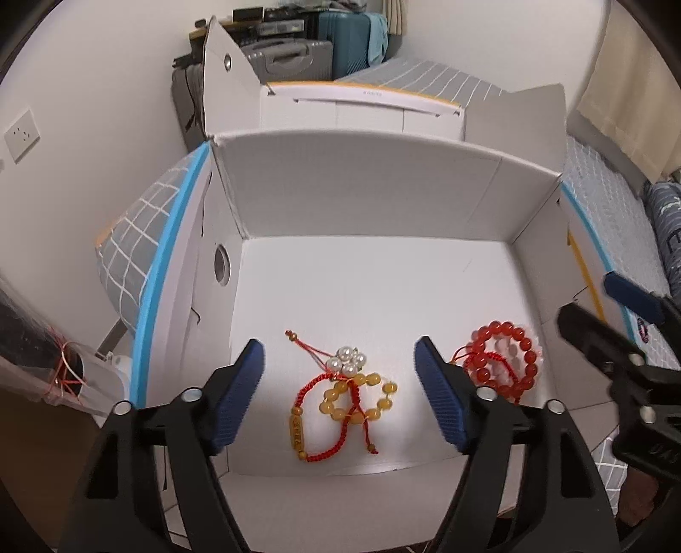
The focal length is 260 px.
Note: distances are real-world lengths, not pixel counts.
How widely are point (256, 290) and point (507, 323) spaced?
0.240m

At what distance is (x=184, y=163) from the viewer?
1.047 feet

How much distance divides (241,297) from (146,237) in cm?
15.6

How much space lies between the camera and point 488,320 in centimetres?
23.1

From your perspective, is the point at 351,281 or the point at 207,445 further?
the point at 351,281

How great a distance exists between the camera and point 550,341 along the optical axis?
0.214 m

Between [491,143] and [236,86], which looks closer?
[236,86]

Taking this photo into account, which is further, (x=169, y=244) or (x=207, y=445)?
(x=169, y=244)

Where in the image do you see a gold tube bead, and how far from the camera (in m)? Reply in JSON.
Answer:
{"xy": [296, 433], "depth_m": 0.173}

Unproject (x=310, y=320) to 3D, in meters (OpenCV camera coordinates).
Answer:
(-0.025, 0.035, 0.221)

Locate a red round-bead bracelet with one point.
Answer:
(506, 353)

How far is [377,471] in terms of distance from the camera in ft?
0.535

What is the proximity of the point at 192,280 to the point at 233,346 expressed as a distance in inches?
3.42

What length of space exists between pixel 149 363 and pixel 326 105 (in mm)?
399

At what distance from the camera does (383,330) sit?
22.2 centimetres

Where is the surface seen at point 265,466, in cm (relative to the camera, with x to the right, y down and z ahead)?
(-5.7, 14.5, 15.9)

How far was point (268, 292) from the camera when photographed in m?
0.231

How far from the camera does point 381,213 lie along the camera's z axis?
0.241 m

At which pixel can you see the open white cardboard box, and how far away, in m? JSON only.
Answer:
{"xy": [361, 192], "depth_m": 0.216}

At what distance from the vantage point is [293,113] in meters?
0.338
